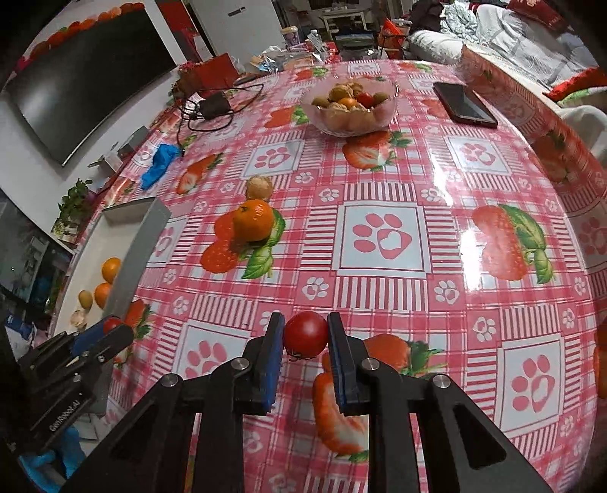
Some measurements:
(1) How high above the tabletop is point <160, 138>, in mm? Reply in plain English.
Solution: It's 17 millimeters up.
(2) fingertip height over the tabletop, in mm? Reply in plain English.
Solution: The tips are 30 millimeters up.
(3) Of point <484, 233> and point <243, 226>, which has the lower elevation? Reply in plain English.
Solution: Point <484, 233> is lower.
